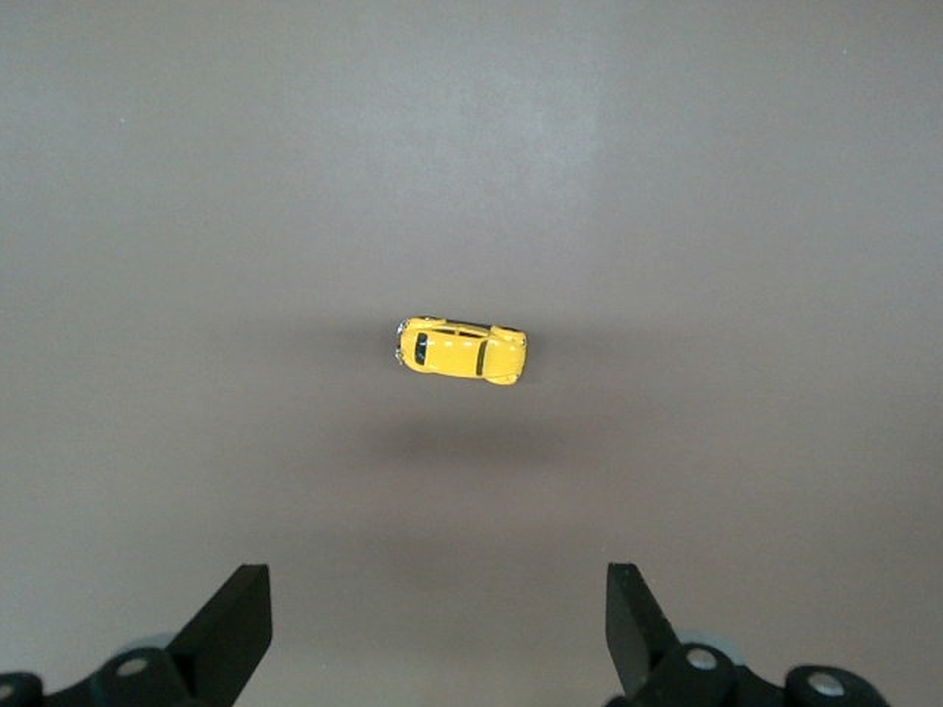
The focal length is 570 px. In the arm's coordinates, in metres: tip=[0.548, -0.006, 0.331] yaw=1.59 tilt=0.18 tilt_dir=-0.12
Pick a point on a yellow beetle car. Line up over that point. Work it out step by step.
Yellow beetle car: at (447, 346)
Going straight down, the gripper lands at: (472, 335)
Error right in the picture ≈ -0.020 m
Error up in the picture ≈ -0.008 m
Picture right, in the arm's axes = (cos(yaw), sin(yaw)) = (cos(1.59), sin(1.59)) = (-0.019, 1.000)
Picture up, in the arm's axes = (-sin(yaw), cos(yaw)) = (-1.000, -0.019)
Move = error right * picture right + error up * picture up = -0.020 * (-0.019, 1.000) + (-0.008) * (-1.000, -0.019) = (0.008, -0.020) m
New position = tip + move = (0.548, -0.006) + (0.008, -0.020) = (0.556, -0.026) m
Length of the move = sqrt(0.008^2 + (-0.020)^2) = 0.022 m
Lined up before moving (within 0.02 m)? 0.022 >= 0.02, so no
